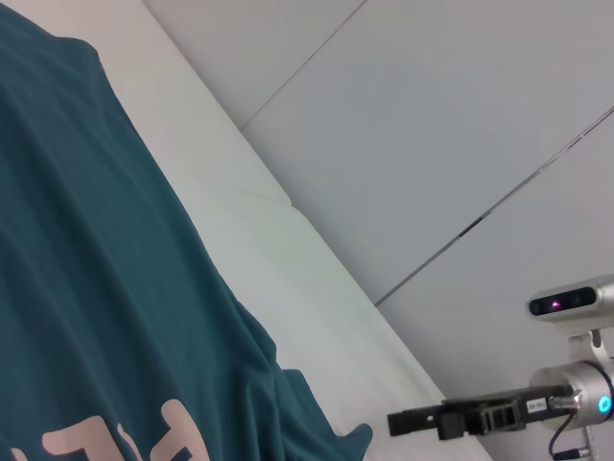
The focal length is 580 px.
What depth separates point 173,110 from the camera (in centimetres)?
77.9

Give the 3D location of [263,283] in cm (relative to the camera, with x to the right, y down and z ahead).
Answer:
(-3.9, 5.1, 59.7)

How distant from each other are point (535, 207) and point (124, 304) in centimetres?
62.3

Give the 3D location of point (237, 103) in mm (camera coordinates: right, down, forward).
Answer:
(-113, -233, 1041)

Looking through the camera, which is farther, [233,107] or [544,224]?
[233,107]

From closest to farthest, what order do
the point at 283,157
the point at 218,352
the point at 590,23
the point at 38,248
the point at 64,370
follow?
the point at 64,370
the point at 38,248
the point at 218,352
the point at 590,23
the point at 283,157

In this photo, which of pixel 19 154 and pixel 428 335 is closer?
pixel 19 154

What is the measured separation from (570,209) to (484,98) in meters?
0.198

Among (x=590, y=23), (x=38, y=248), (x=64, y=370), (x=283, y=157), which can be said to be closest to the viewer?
(x=64, y=370)

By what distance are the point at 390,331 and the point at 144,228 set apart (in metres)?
0.465

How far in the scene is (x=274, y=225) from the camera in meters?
0.772

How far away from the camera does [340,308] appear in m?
0.730

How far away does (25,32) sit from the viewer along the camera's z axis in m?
0.574

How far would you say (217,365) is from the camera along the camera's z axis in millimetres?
415

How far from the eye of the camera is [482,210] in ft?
2.752

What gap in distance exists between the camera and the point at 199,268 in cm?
49.5

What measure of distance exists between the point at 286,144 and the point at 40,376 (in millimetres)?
745

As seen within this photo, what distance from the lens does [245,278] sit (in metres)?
0.573

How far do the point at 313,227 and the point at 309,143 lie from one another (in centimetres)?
14.0

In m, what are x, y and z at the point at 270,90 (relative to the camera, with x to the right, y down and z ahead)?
(-0.053, -0.249, 1.012)

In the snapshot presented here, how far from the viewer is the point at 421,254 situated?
873 millimetres

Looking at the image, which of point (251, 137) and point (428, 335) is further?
point (251, 137)

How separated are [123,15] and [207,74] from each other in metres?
0.185
